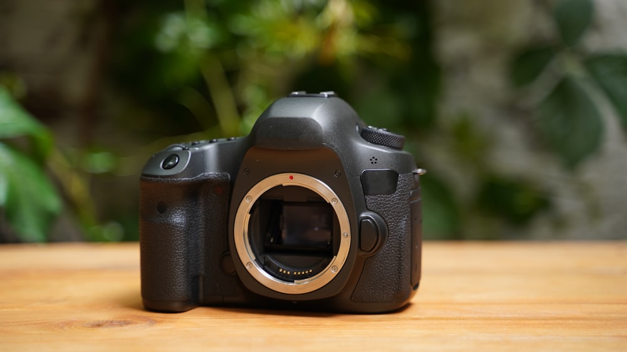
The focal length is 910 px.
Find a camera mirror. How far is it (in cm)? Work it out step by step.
Location: (299, 227)
Endpoints: (267, 229), (332, 225)
Span in the image = √((332 − 267)² + (229 − 225)²) = 65 px
Actual span ≈ 3.5 cm
Distance from the camera = focal length × actual span ÷ span in the image = 910 × 3.5 ÷ 65 = 49.0 cm
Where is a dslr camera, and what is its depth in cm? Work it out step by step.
Location: (283, 217)
Endpoints: (140, 232), (418, 199)
Span in the image = √((418 − 140)² + (232 − 199)²) = 280 px
Actual span ≈ 14.7 cm
Distance from the camera = focal length × actual span ÷ span in the image = 910 × 14.7 ÷ 280 = 47.8 cm
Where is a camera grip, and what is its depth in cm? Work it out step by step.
Location: (175, 238)
Endpoints: (163, 310), (185, 180)
Span in the image = √((185 − 163)² + (310 − 180)²) = 132 px
Actual span ≈ 7.0 cm
Distance from the camera = focal length × actual span ÷ span in the image = 910 × 7.0 ÷ 132 = 48.3 cm
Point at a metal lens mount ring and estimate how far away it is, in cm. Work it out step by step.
Location: (249, 253)
Endpoints: (269, 176), (310, 291)
Span in the image = √((310 − 269)² + (291 − 176)²) = 122 px
Actual span ≈ 6.3 cm
Distance from the camera = focal length × actual span ÷ span in the image = 910 × 6.3 ÷ 122 = 47.0 cm
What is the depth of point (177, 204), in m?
0.478
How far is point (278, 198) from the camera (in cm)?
48.0
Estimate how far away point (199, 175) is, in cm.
48.2
